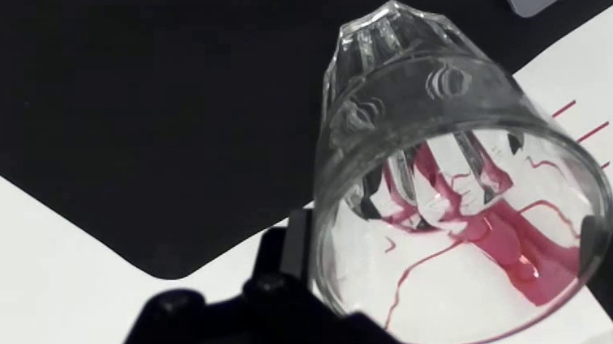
| the spot at <19, 235> camera range | 0.346 m |
| distance from the spot at <91, 229> to the spot at <604, 58> | 0.318 m |
| distance from camera to the spot at <91, 229> | 0.345 m |
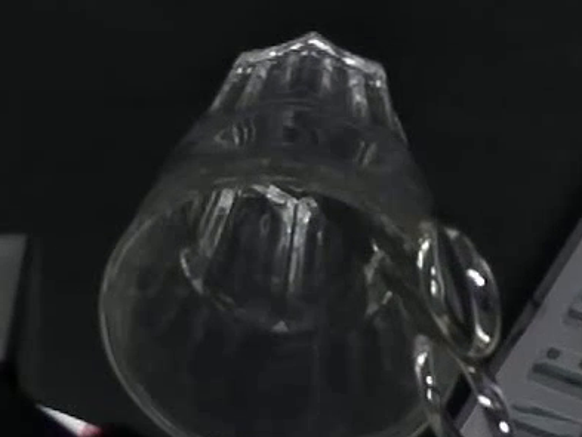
| the spot at <510, 344> camera range | 0.361 m |
| distance from the spot at <468, 391> to the spot at <510, 344> | 0.025 m |
| distance from camera to the spot at <240, 65> | 0.323 m |
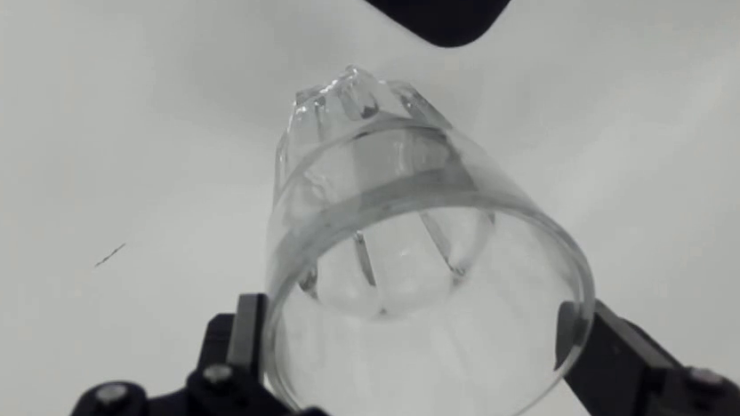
| the spot at <136, 84> camera range | 0.245 m |
| distance from the spot at <213, 52> to the spot at <20, 276> | 0.150 m |
| distance from camera to the spot at <20, 276> | 0.281 m |
